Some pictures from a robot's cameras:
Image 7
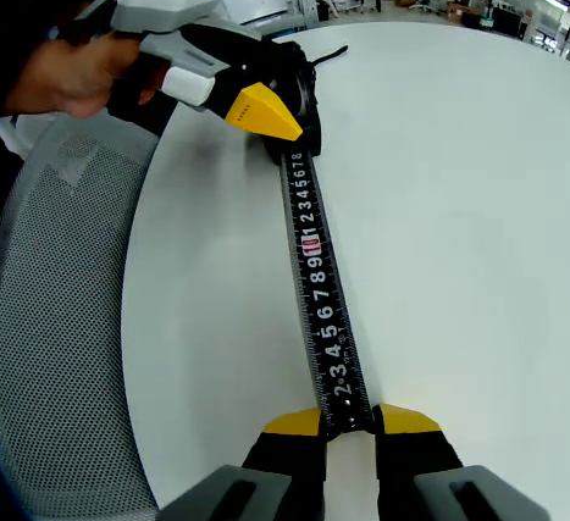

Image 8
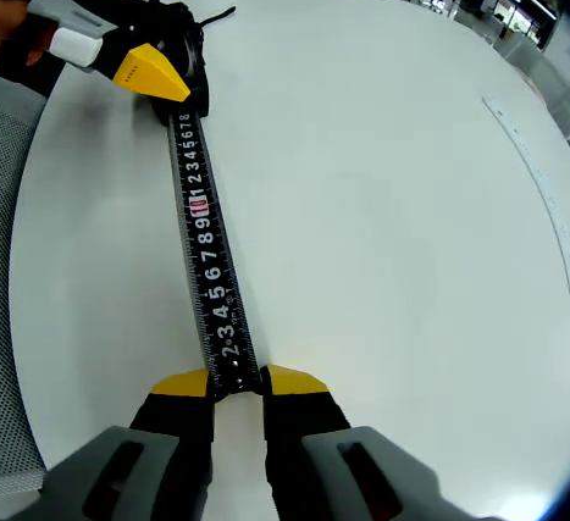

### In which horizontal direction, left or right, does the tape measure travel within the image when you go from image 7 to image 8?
left

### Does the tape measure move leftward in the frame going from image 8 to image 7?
no

